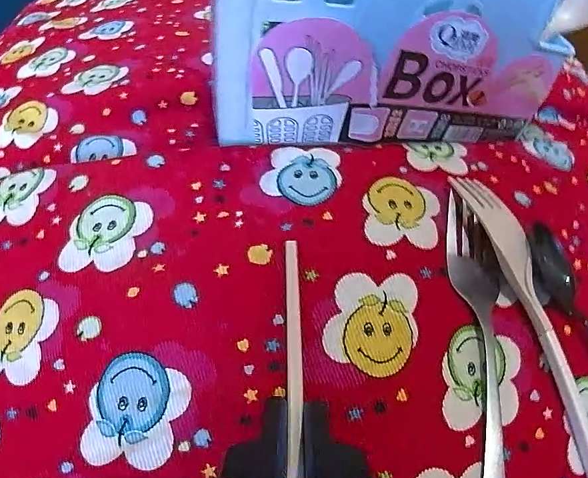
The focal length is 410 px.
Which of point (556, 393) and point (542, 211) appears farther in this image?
point (542, 211)

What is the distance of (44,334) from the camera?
0.409 ft

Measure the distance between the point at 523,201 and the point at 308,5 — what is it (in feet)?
0.438

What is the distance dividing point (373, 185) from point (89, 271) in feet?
0.399

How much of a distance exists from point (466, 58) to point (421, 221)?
8.2 cm

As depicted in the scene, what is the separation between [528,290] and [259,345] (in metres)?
0.107

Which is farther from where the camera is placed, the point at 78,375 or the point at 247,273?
the point at 247,273

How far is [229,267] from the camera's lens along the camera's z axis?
0.483 feet

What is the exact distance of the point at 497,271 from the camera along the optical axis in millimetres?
156

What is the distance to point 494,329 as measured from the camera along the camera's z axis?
0.141 metres

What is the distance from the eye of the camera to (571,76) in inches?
11.90

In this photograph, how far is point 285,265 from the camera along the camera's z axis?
5.87 inches

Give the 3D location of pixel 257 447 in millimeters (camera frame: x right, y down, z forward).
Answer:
(-9, 50, 90)

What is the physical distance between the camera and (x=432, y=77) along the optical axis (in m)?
0.172

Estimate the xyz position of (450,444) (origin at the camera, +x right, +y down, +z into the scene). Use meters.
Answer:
(0.052, 0.065, 0.115)

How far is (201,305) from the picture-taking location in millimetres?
138

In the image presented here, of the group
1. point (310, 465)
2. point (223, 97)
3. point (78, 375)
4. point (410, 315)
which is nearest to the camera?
point (310, 465)

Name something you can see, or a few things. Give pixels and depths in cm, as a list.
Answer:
- red cloth (149,261): 14.7 cm
- blue box (375,41): 15.3 cm
- dark spoon (551,266): 14.8 cm
- chopstick (293,327): 13.3 cm
